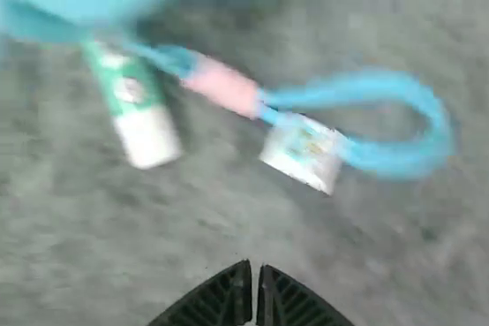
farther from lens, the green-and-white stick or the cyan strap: the cyan strap
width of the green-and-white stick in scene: 22 millimetres
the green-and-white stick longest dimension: 53 millimetres
